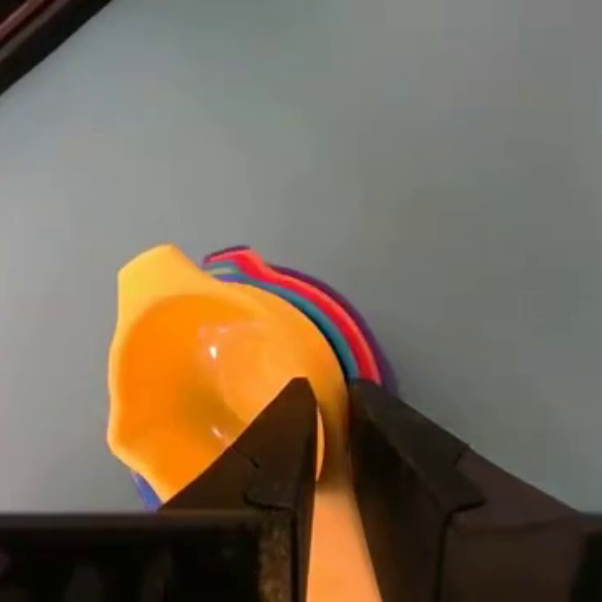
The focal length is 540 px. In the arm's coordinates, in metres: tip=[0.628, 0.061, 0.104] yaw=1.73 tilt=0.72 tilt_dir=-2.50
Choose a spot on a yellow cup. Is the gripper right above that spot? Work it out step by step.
Yellow cup: pixel (203, 377)
Spot straight below the gripper: (411, 426)
Error right in the picture ≈ -0.031 m
Error up in the picture ≈ 0.007 m
Picture right, in the arm's axes = (cos(yaw), sin(yaw)) = (cos(1.73), sin(1.73)) = (-0.159, 0.987)
Picture up, in the arm's axes = (-sin(yaw), cos(yaw)) = (-0.987, -0.159)
Move = error right * picture right + error up * picture up = -0.031 * (-0.159, 0.987) + 0.007 * (-0.987, -0.159) = (-0.002, -0.032) m
Target = tip + move = (0.628, 0.061) + (-0.002, -0.032) = (0.626, 0.029) m
Length of the move = sqrt((-0.002)^2 + (-0.032)^2) = 0.032 m
Lined up (within 0.02 m)? 0.032 >= 0.02, so no
